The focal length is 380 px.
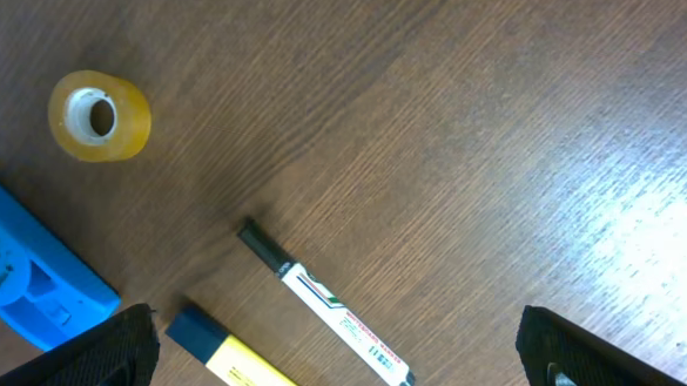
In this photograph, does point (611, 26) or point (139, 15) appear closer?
point (611, 26)

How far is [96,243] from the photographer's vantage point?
0.255 m

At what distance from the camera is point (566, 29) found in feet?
0.681

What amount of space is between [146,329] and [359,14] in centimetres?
19.7

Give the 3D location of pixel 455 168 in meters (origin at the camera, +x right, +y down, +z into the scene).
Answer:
(0.065, -0.014, 0.223)

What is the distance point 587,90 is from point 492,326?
14.6 cm

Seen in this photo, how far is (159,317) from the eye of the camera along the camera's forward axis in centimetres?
25.5

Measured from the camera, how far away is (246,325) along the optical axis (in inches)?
9.78

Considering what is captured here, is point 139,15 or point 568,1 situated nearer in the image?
point 568,1

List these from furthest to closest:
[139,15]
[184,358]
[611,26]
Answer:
1. [184,358]
2. [139,15]
3. [611,26]

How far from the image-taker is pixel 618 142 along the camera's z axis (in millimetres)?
211

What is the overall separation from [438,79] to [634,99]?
0.350 feet

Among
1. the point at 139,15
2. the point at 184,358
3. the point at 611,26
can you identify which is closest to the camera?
the point at 611,26

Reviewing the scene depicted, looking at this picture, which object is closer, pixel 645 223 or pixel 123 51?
pixel 645 223

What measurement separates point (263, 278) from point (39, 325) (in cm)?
15.2

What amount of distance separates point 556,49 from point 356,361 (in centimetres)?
21.9

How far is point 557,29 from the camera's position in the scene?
208 millimetres

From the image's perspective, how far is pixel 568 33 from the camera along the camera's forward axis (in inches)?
8.18

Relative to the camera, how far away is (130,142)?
0.758 ft

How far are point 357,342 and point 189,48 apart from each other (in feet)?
0.676

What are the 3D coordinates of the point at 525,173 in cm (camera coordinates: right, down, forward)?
(10.4, -1.2, 21.8)

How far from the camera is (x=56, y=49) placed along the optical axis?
0.245 meters

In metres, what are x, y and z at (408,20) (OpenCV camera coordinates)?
(0.037, -0.099, 0.217)
